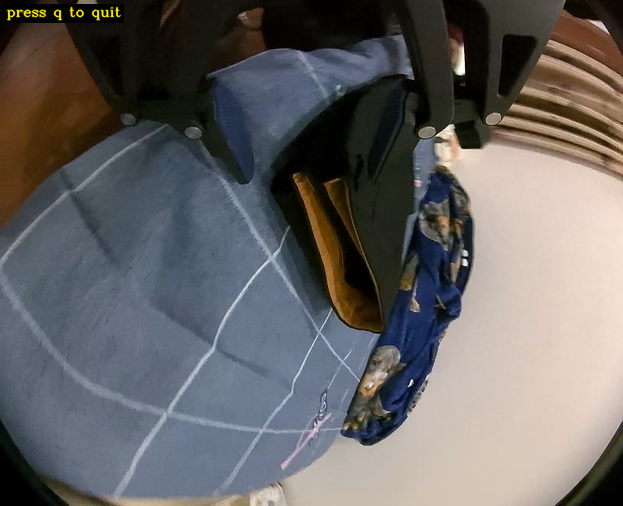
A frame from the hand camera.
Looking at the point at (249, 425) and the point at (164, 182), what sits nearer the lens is the point at (164, 182).
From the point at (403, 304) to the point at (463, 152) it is 106.7 centimetres.
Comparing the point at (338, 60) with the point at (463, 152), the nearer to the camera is the point at (338, 60).
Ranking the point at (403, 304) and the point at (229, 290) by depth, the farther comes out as the point at (403, 304).
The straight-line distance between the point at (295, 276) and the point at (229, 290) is 6.4 centimetres.
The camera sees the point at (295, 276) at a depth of 18.4 centimetres.
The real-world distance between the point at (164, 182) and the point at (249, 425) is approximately 19.7 centimetres.
